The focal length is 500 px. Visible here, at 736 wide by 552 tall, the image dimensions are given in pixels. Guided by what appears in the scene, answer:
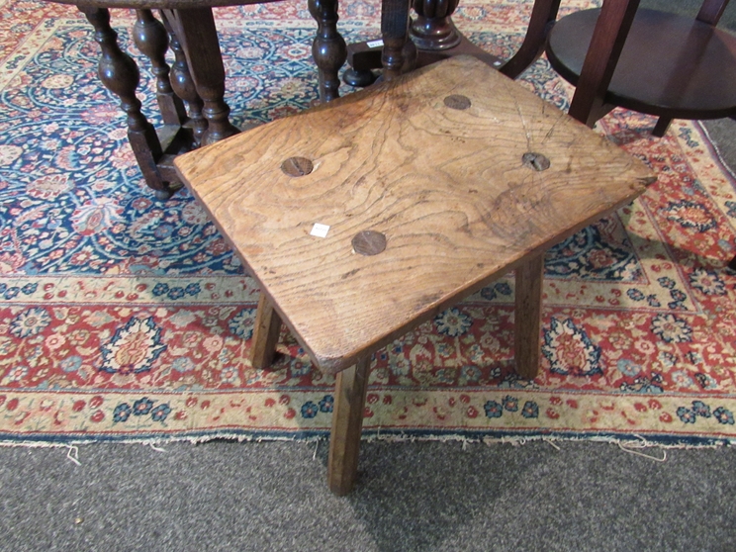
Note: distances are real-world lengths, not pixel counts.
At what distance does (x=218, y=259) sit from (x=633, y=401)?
1.05m

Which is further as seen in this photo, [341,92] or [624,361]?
[341,92]

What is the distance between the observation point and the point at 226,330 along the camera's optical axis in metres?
1.17

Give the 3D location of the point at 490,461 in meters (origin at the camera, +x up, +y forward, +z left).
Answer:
(-0.36, 0.97, -0.24)

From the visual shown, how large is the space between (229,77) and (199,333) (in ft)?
4.02

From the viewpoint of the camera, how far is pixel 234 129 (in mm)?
1272

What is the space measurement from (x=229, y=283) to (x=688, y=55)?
1.25 meters

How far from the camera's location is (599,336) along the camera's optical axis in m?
1.16

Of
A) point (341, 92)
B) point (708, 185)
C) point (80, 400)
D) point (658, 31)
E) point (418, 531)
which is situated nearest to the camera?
point (418, 531)

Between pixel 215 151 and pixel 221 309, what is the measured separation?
519 millimetres

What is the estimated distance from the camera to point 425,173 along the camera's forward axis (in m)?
0.76

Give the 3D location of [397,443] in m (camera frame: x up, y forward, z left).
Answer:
(-0.34, 1.00, -0.06)

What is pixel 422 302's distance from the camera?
2.00ft

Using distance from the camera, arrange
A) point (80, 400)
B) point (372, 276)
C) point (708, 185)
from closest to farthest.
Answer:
point (372, 276) → point (80, 400) → point (708, 185)

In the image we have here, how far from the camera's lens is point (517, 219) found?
0.70 metres

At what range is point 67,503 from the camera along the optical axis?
3.01 ft

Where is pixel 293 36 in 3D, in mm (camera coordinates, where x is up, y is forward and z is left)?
(1076, 2230, 335)

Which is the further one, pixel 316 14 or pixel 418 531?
pixel 316 14

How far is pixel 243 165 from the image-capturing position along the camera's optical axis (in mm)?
771

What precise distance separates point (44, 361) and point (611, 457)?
122 centimetres

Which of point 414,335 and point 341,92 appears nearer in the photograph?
point 414,335

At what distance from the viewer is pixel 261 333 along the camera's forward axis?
3.39ft

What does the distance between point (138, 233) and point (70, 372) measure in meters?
0.44
